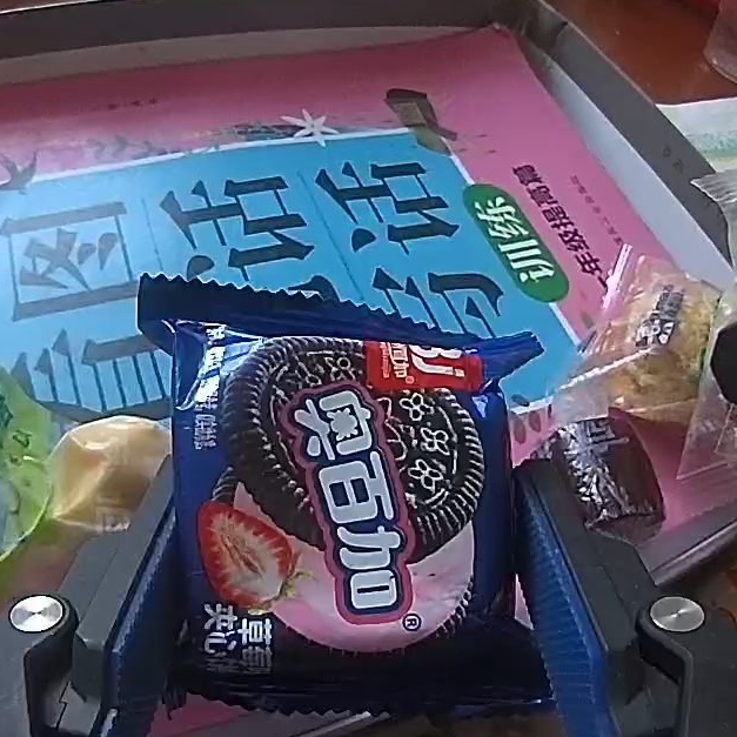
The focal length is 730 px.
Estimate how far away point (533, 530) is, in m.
0.099
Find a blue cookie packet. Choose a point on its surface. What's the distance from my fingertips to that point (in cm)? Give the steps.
Where the fingertips would meet: at (364, 475), depth ≈ 13.1 cm
Blue cookie packet: at (343, 491), depth ≈ 10.2 cm
Forward = object depth - fingertip depth = 10.2 - 13.1 = -2.9 cm
Right of the fingertips ≈ -0.3 cm
Down from the fingertips ≈ -0.5 cm
Total distance = √(forward² + right² + down²) = √((-2.9)² + (-0.3)² + (-0.5)²) = 3.0 cm
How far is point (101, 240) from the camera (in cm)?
19.7
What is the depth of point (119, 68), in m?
0.244
